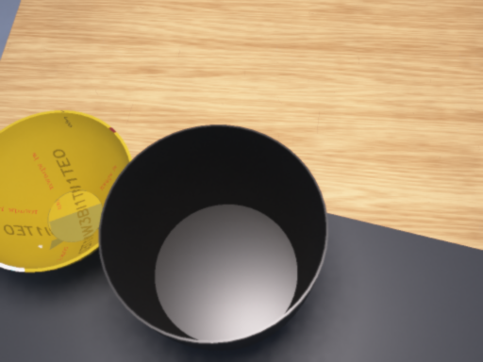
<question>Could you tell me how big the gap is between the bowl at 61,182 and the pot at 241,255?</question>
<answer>Approximately 5 mm</answer>
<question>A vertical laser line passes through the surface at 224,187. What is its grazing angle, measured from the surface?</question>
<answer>Approximately 10°</answer>
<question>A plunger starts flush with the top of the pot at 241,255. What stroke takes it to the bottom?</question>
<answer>Approximately 109 mm</answer>
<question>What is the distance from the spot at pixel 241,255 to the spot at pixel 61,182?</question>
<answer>Approximately 166 mm</answer>
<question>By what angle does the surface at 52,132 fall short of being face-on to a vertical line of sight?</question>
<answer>Approximately 62°</answer>
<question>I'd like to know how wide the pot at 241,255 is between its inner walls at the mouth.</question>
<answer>Approximately 135 mm</answer>
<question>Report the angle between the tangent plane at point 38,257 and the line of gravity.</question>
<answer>Approximately 33°</answer>
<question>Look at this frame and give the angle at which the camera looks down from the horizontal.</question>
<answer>Approximately 65°</answer>
